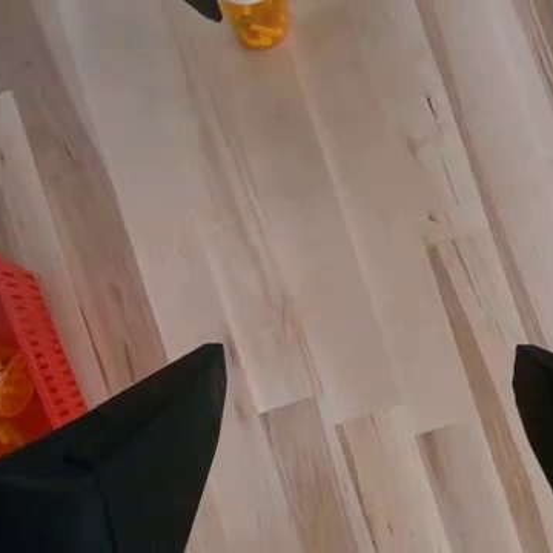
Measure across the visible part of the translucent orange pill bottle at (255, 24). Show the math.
Physical size: about 3.4 cm
Endpoints: (234, 24), (288, 24)
Size in the image = 288 - 234 = 54 px
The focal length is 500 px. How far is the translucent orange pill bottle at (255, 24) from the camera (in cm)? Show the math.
Depth = focal length * physical size / size in the image = 500 * 3.4 / 54 = 31.5 cm
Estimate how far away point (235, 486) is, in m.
0.317
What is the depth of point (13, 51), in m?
0.321
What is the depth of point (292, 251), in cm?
31.9
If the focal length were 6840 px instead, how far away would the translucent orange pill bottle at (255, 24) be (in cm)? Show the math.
Depth = focal length * physical size / size in the image = 6840 * 3.4 / 54 = 430.7 cm
